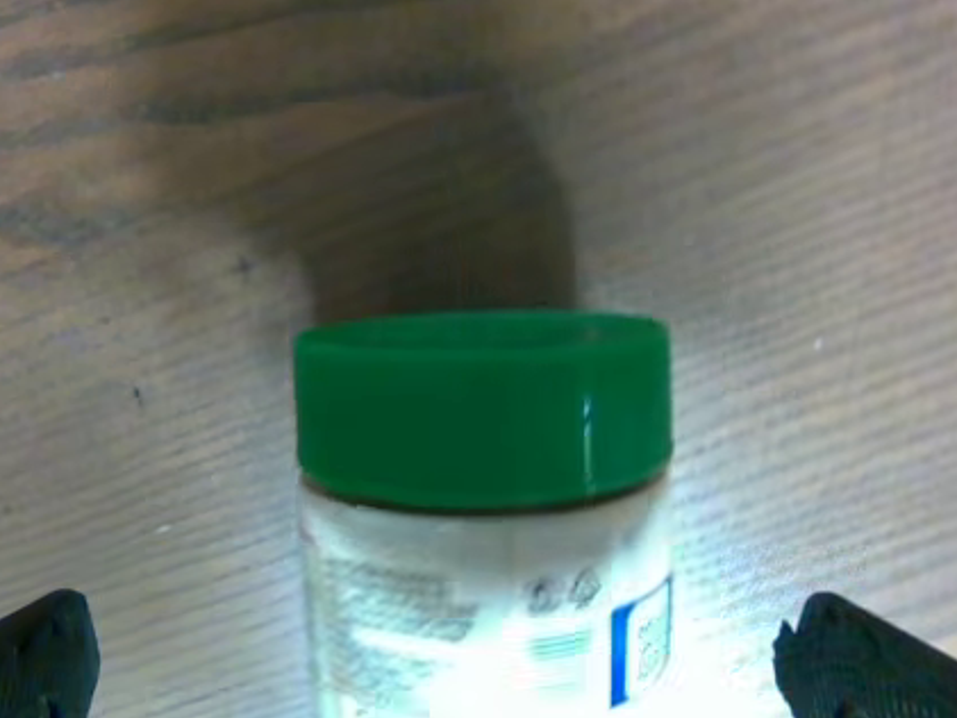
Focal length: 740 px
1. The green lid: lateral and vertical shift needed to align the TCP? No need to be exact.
You'd go 1 centimeter right and 2 centimeters up.
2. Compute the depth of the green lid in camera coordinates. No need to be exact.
Looks like 10 centimeters.
